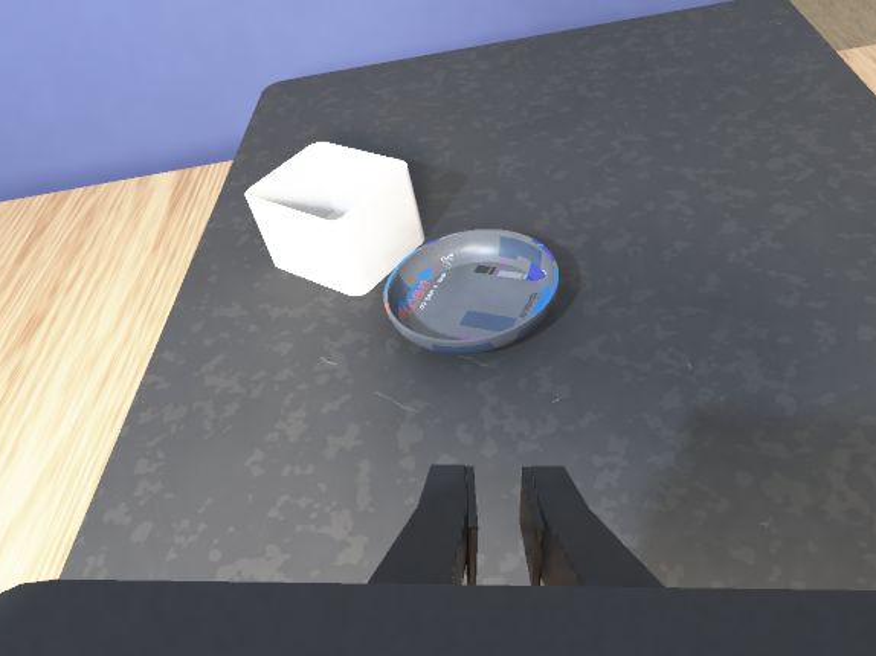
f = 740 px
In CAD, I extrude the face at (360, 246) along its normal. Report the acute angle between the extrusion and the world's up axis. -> 90 deg
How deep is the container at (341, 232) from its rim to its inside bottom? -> 0.042 metres
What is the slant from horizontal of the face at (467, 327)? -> 0 deg
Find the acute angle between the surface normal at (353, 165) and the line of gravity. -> 90 deg
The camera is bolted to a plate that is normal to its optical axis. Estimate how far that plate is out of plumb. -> 41 deg
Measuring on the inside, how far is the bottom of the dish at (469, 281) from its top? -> 0.014 metres
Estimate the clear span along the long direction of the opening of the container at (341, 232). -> 0.066 metres
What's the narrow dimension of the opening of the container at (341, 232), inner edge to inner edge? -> 0.054 metres
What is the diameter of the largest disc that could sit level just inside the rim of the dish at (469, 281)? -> 0.078 metres
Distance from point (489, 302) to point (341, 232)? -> 0.078 metres
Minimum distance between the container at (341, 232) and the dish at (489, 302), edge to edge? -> 0.019 metres
